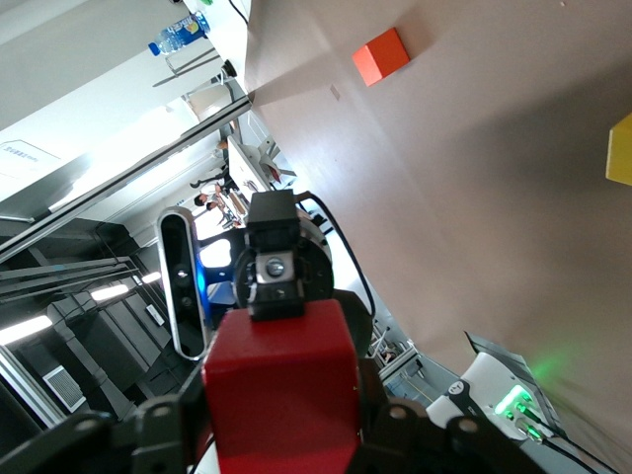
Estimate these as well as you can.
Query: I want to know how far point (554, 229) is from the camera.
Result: About 47.0 cm.
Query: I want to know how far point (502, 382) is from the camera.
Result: About 81.5 cm.
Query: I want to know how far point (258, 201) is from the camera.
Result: About 19.1 cm.
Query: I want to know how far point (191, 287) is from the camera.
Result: About 26.2 cm.
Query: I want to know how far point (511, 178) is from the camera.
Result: About 48.4 cm.
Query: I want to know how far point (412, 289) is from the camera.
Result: About 109.0 cm.
